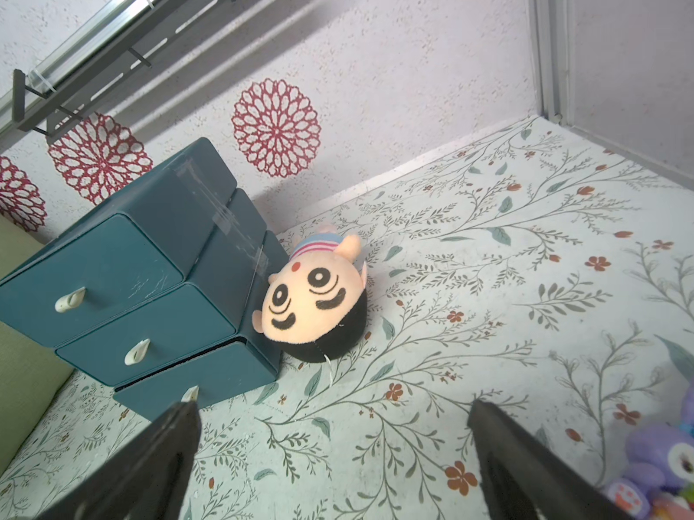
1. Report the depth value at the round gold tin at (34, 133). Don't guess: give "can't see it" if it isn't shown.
can't see it
